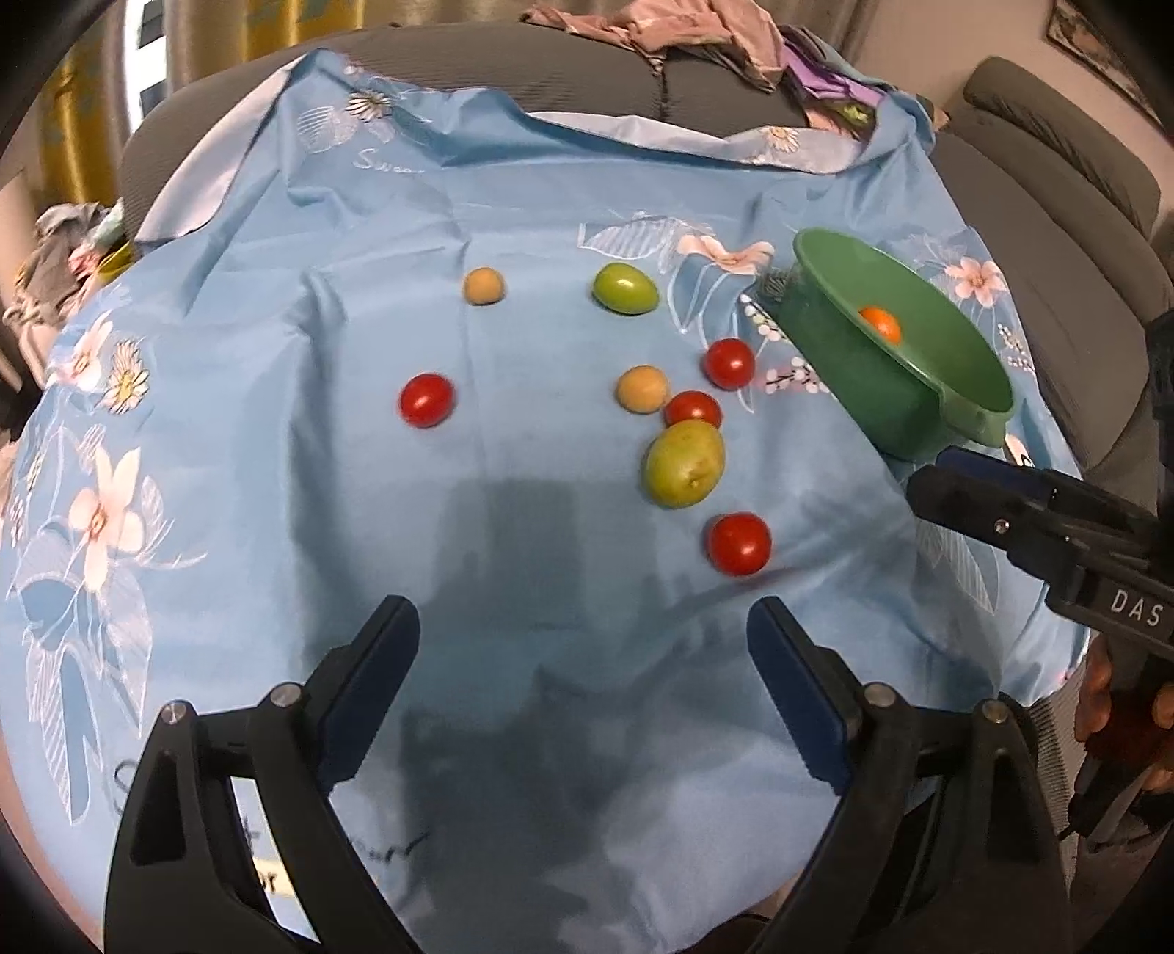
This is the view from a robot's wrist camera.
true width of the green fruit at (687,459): 3.6 cm
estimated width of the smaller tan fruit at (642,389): 2.8 cm
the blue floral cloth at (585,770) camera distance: 13.7 cm
